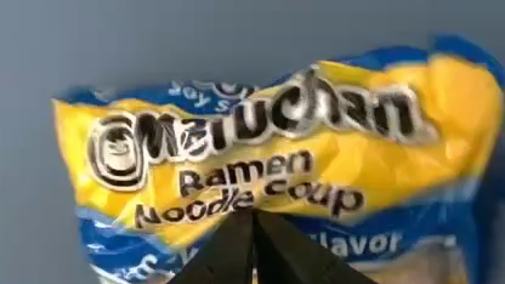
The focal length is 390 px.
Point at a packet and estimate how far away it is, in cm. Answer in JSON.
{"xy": [350, 147], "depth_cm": 9.4}
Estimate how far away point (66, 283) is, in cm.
16.9
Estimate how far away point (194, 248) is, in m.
0.11
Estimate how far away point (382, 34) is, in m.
0.11
